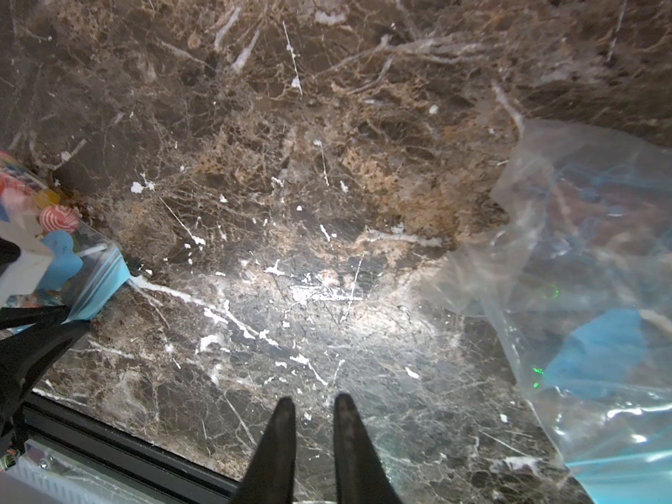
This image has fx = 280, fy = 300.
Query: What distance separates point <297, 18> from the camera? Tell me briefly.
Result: Close to 14.5 centimetres.
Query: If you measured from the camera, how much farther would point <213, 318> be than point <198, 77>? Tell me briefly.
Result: About 4.0 centimetres further away.
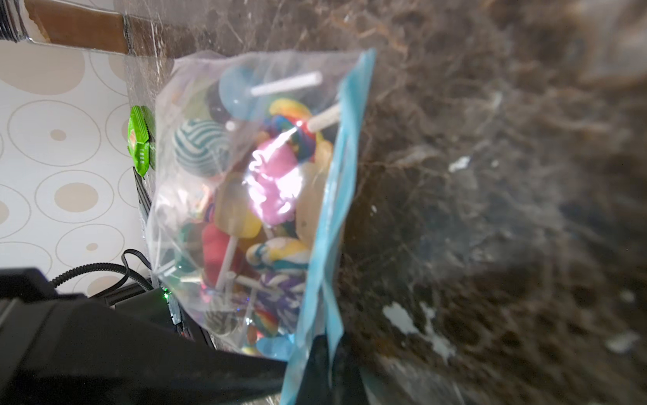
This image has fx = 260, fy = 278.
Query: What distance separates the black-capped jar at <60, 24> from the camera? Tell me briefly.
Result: Close to 27.4 centimetres.
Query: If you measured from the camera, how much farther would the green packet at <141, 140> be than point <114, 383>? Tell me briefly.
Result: About 24.1 centimetres further away.
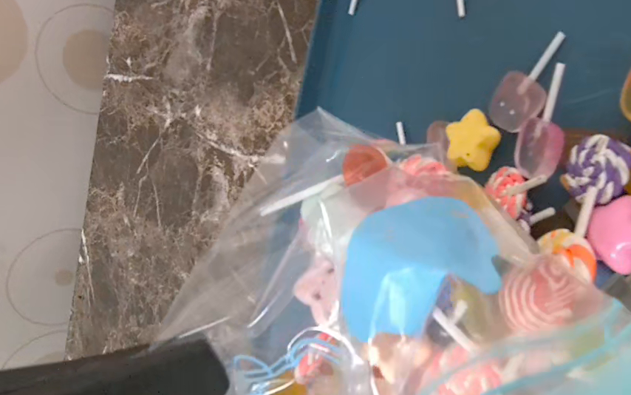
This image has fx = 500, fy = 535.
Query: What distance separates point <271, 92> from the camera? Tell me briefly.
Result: Close to 32.3 centimetres.
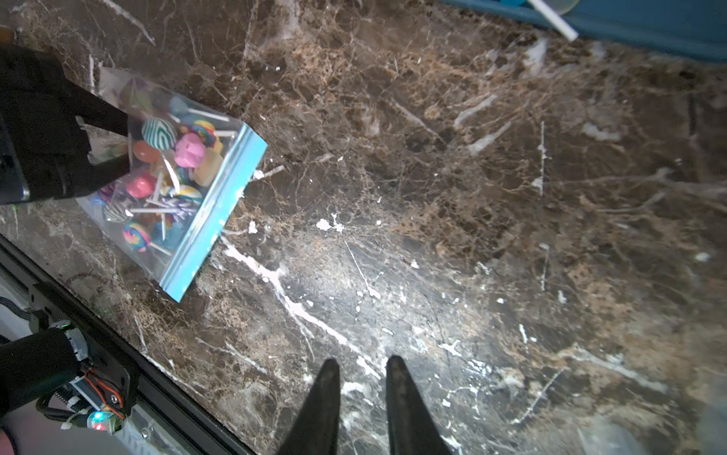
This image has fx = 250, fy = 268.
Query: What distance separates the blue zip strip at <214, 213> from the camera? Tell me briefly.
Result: Close to 21.1 centimetres.
